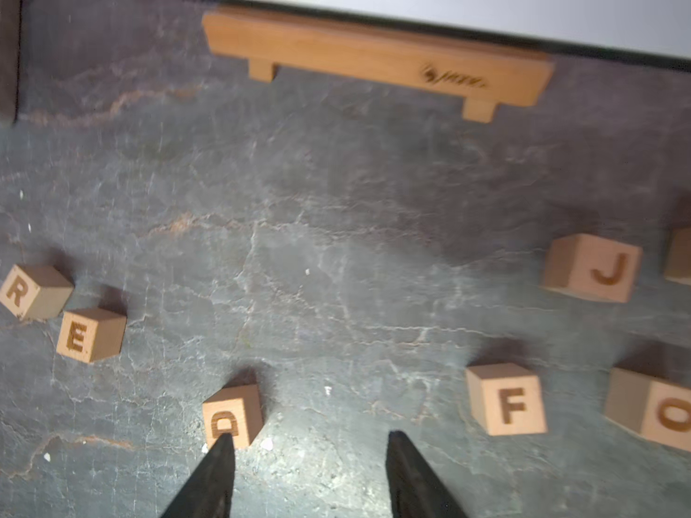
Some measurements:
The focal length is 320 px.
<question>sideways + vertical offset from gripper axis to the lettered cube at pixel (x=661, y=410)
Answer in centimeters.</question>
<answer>right 18.3, down 4.5</answer>
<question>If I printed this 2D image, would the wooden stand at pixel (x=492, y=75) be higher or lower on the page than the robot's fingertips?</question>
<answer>higher</answer>
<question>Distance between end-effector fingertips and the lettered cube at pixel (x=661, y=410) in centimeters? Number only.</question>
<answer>19.7</answer>
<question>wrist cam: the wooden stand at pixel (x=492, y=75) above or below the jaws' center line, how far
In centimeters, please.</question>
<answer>up 10.1</answer>
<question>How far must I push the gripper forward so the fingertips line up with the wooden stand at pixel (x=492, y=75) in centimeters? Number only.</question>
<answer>12.4</answer>
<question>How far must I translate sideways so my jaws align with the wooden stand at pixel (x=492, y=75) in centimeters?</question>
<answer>right 9.3</answer>
